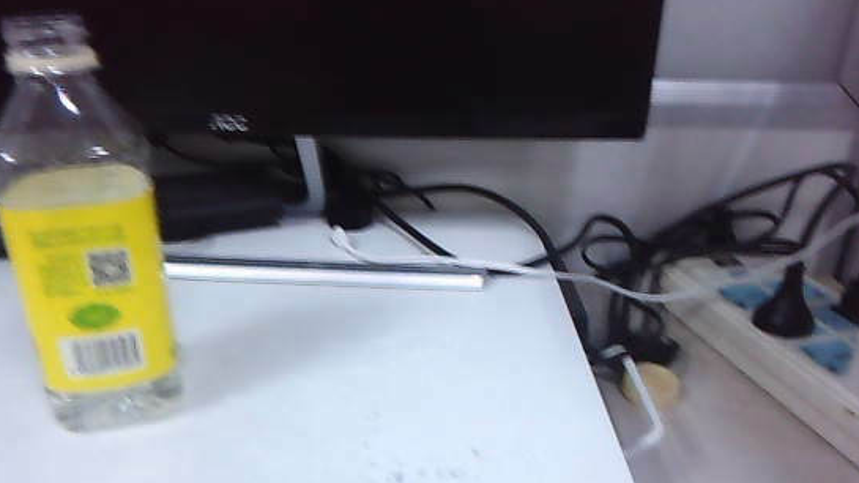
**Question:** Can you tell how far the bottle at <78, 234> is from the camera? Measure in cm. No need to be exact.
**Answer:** Approximately 28 cm

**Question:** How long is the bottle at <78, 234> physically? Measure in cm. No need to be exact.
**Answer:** Approximately 17 cm

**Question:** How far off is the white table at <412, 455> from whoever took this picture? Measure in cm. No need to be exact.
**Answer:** Approximately 31 cm

